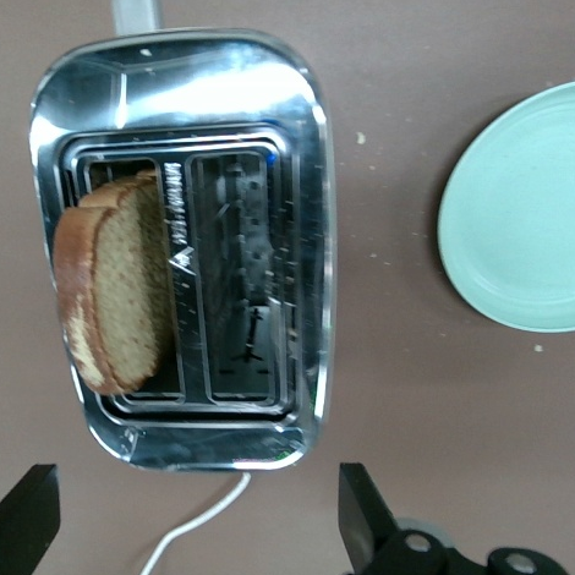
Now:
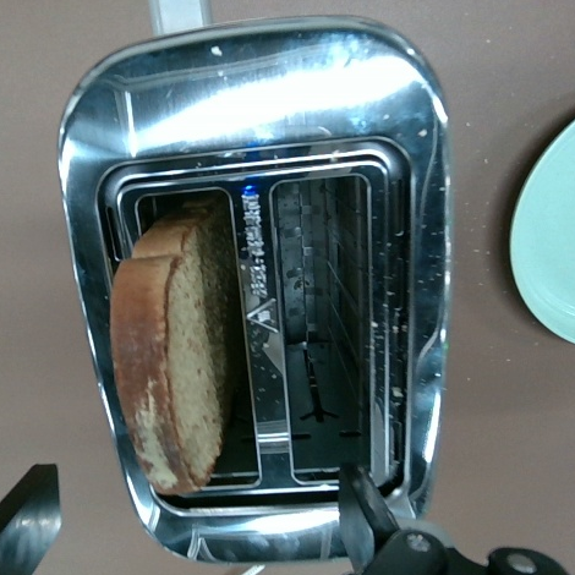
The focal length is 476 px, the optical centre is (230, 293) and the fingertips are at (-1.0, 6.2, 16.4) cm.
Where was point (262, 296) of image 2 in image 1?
[182, 245]
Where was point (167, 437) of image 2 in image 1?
[92, 340]
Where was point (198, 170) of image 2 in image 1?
[135, 144]
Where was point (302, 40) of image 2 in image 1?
[210, 47]
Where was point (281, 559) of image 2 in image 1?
[202, 465]
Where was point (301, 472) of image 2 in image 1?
[218, 396]
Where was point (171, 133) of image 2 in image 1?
[112, 114]
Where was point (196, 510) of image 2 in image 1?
[132, 421]
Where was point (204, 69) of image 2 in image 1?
[136, 65]
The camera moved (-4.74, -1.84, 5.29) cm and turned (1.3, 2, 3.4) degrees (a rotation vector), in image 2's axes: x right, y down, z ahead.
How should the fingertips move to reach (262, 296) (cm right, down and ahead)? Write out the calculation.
Match in image 1: (182, 245)
Lens distortion: small
With the camera's turn undone = (182, 245) rotated by (-1.3, -2, -3.4) degrees = (163, 259)
Disparity in x = 163 - 262 = -99 px
Pixels from centre = 163 - 230 = -67 px
Depth = (focal length * move right - pixels from centre * move ahead) / disparity = (476 * (-4.74) - (-67) * 5.29) / (-99) = (-2256.24 - (-354.43)) / (-99) = -1901.81 / (-99) = 19.2 cm
Right of the camera = (x - centre x) * depth / focal length = (262 - 230) * 19.2 / 476 = 1.3 cm
Down from the camera = (y - centre y) * depth / focal length = (296 - 293) * 19.2 / 476 = 0.1 cm
From the fingertips = (right, down, depth) - fingertips = (1.3, 0.1, 19.2) - (-1.0, 6.2, 16.4) = (2.3, -6.1, 2.8) cm
Would the fingertips close on that exact spot? no
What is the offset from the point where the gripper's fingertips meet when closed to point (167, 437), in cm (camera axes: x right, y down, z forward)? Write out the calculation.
Match in image 1: (92, 340)
Lens distortion: small
With the camera's turn undone = (92, 340) rotated by (-1.3, -2, -3.4) degrees = (77, 360)
Disparity in x = 77 - 167 = -90 px
Pixels from centre = 77 - 230 = -153 px
Depth = (focal length * move right - pixels from centre * move ahead) / disparity = (476 * (-4.74) - (-153) * 5.29) / (-90) = (-2256.24 - (-809.37)) / (-90) = -1446.87 / (-90) = 16.1 cm
Right of the camera = (x - centre x) * depth / focal length = (167 - 230) * 16.1 / 476 = -2.1 cm
Down from the camera = (y - centre y) * depth / focal length = (437 - 293) * 16.1 / 476 = 4.9 cm
From the fingertips = (right, down, depth) - fingertips = (-2.1, 4.9, 16.1) - (-1.0, 6.2, 16.4) = (-1.1, -1.3, -0.3) cm
Would the fingertips close on that exact spot? maybe
